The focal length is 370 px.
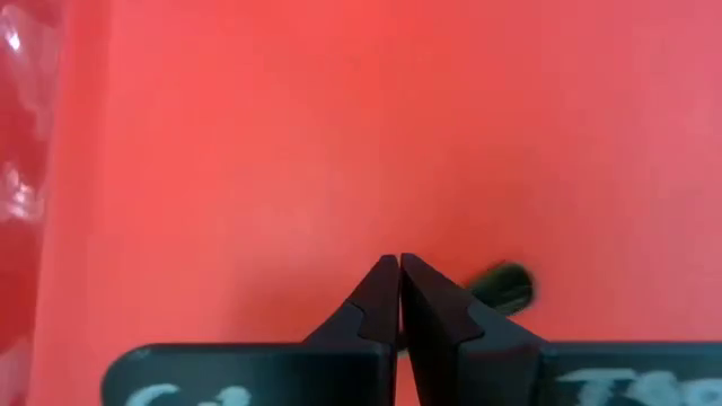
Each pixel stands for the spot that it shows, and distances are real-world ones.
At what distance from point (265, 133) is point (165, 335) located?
0.08 meters

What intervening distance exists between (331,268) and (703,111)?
149 mm

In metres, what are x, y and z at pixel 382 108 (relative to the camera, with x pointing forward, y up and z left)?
(0.139, 0.037, -0.007)

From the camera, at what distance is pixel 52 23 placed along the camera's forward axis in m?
0.15

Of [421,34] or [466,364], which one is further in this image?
[421,34]

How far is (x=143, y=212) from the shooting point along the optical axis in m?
0.14

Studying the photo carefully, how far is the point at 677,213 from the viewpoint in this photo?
132 mm

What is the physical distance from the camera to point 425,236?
13.6 centimetres

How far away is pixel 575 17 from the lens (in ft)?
0.46

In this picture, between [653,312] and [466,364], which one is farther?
[653,312]

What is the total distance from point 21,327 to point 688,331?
0.809ft

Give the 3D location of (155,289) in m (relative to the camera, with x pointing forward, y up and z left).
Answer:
(0.136, -0.031, 0.079)

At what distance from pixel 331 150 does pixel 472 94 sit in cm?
5.8

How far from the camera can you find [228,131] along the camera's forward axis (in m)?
0.14

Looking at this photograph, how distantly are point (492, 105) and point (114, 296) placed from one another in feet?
0.53

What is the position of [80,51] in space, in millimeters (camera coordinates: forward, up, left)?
(146, 63, 115)

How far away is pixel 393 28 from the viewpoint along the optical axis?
0.465ft

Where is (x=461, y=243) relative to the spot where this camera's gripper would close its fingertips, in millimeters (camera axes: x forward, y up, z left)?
(26, 6, -26)

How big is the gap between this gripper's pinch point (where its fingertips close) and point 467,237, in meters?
0.04

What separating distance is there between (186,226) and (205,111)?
0.04 metres

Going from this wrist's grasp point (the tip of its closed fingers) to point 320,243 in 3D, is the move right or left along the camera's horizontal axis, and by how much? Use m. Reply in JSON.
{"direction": "left", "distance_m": 0.026}

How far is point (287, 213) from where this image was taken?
0.14 meters

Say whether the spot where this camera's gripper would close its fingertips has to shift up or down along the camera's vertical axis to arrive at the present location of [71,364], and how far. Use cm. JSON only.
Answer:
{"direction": "down", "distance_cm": 4.0}

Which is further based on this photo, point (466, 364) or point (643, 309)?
point (643, 309)

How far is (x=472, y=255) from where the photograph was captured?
0.14 m
